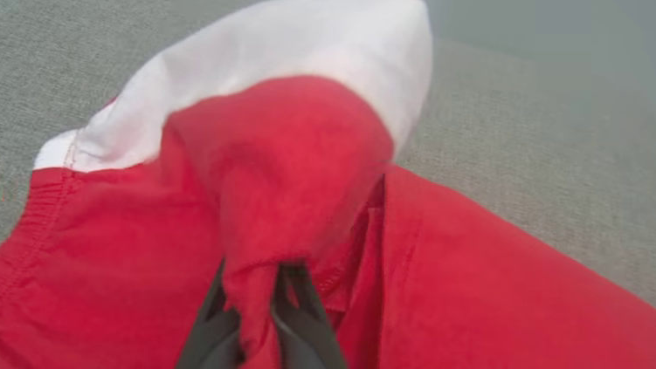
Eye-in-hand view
### Measure the straight-line distance from pixel <540, 358> to pixel <13, 19>. In cm, please. Digits only.
31.8

### What's the depth to pixel <540, 358>? In cm, please. Digits only.
16.8

### What's farther from the viewpoint: pixel <562, 271> or pixel <636, 268>?
pixel <636, 268>

### In terms of distance from the camera, does pixel <471, 227> exceed pixel <13, 19>? Write 1 for yes and 0 for no.
0

### How far away from the viewer does pixel <17, 147> sit? In cm, please. Digits only.
18.9

### how far between pixel <17, 147> and pixel <562, 271>
In cm, please. Digits only.
25.3

### For this image, is pixel <6, 99> less than 9 cm away from the camera? Write 1 for yes and 0 for no.
0

